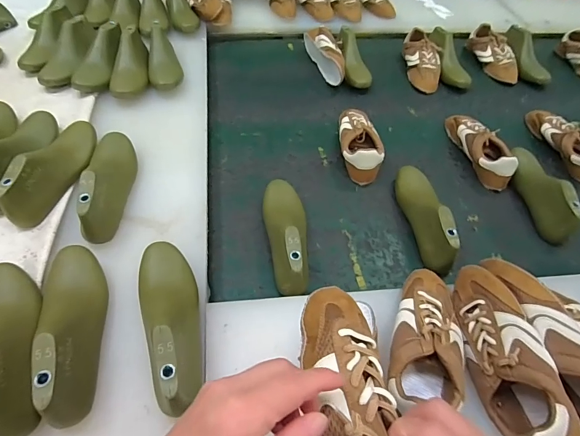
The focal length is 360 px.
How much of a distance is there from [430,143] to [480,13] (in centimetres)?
68.8

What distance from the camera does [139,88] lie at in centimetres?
77.3

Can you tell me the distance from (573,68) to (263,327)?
121.4 centimetres

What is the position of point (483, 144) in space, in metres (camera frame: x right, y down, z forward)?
(0.404, -0.155, 0.766)

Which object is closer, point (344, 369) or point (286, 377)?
point (286, 377)

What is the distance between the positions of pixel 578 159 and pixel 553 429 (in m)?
0.618

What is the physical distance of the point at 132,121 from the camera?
0.715 meters

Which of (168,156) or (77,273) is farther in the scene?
(168,156)

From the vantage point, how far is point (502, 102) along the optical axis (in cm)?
97.3

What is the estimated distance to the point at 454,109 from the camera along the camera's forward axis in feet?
3.077

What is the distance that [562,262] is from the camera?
658mm

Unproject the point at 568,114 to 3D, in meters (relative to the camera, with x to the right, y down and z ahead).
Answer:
(0.724, -0.272, 0.963)

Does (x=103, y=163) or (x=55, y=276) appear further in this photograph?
(x=103, y=163)

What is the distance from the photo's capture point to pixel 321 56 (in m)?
0.925

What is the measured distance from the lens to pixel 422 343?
44.5cm

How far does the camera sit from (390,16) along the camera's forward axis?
1.090 meters

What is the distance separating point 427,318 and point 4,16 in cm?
122.8

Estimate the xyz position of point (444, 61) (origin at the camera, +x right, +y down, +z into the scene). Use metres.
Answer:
(0.418, -0.426, 0.982)

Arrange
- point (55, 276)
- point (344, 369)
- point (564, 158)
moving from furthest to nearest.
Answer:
1. point (564, 158)
2. point (55, 276)
3. point (344, 369)

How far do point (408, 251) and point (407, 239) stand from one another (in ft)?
0.087

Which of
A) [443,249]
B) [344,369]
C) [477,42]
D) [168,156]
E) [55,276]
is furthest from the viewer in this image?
[477,42]

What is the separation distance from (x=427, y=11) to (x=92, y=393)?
1336 mm

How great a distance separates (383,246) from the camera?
0.659 m
